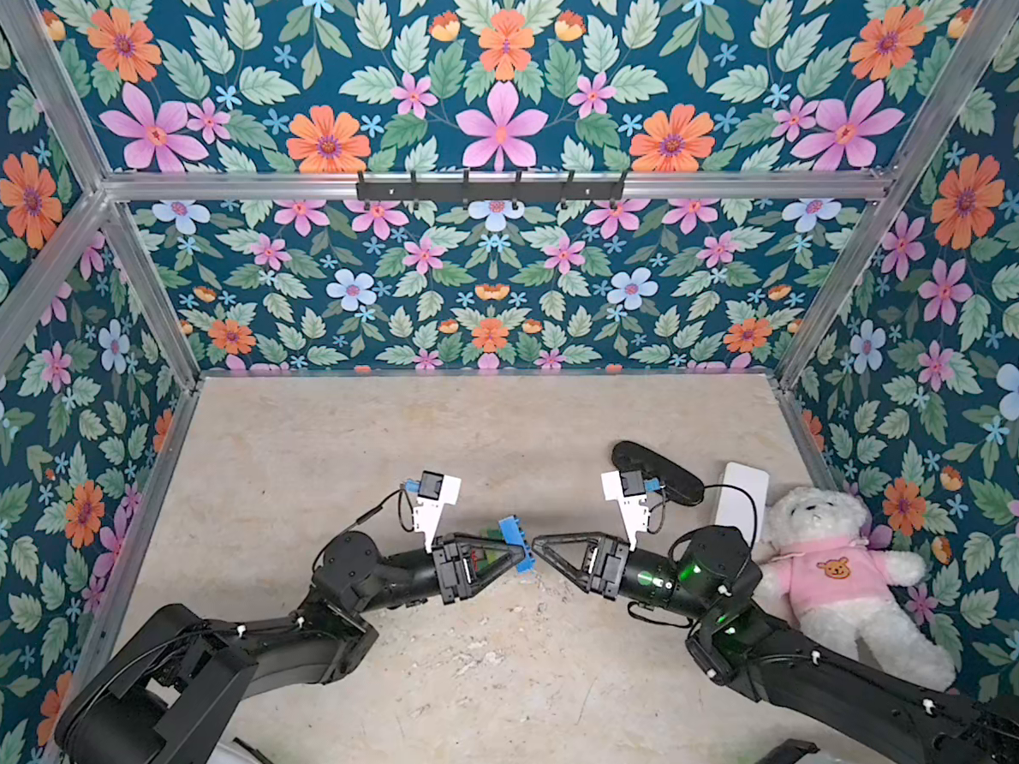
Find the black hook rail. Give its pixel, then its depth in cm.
(415, 191), 93.7 cm
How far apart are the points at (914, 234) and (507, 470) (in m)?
0.710
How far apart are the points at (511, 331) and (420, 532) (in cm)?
57.3
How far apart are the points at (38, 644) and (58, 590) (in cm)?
7.4
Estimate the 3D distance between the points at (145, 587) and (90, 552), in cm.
10.3
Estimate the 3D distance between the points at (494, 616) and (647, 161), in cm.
71.3
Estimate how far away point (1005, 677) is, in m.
0.788
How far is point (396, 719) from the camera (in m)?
0.830
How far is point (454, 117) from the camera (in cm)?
88.4
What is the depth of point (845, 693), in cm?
52.5
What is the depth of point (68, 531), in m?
0.907
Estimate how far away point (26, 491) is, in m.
0.834
